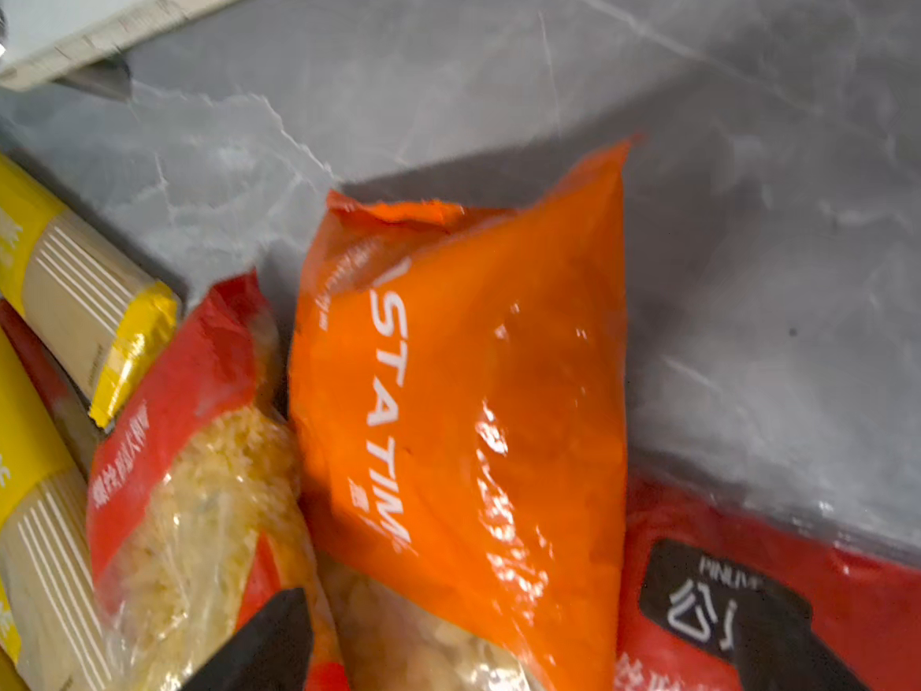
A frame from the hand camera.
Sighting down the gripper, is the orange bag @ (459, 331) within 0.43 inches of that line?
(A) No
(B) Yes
(A)
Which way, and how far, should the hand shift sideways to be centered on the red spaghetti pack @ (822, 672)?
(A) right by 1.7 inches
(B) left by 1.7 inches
(A)
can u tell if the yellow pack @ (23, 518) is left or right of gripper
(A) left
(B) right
(A)
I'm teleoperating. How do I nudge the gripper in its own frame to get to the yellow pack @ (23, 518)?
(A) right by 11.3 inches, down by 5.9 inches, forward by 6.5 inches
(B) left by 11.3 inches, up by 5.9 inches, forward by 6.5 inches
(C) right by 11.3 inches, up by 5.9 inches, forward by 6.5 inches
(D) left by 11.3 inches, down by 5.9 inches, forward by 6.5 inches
(D)
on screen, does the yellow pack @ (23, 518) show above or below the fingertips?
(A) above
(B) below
(A)
